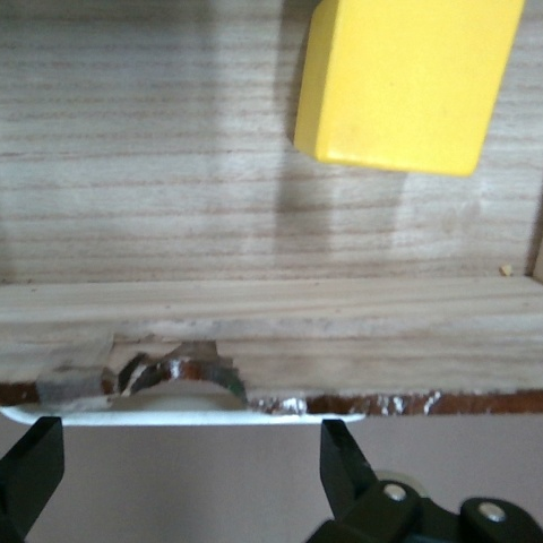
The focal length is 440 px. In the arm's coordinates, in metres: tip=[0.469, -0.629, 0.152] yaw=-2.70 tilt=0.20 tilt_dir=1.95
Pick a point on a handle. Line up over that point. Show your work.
Handle: pixel (182, 416)
Where the gripper would land: (194, 419)
Gap right in the picture ≈ -0.004 m
Gap up in the picture ≈ 0.001 m
Picture right, in the arm's axes = (cos(yaw), sin(yaw)) = (cos(-2.70), sin(-2.70)) = (-0.904, -0.427)
Picture up, in the arm's axes = (-sin(yaw), cos(yaw)) = (0.427, -0.904)
Move = gap right * picture right + gap up * picture up = -0.004 * (-0.904, -0.427) + 0.001 * (0.427, -0.904) = (0.004, 0.001) m
New position = tip + move = (0.469, -0.629) + (0.004, 0.001) = (0.473, -0.628) m
Length of the move = sqrt(0.004^2 + 0.001^2) = 0.004 m
Already lined up (within 0.02 m)? 0.004 < 0.02, so yes
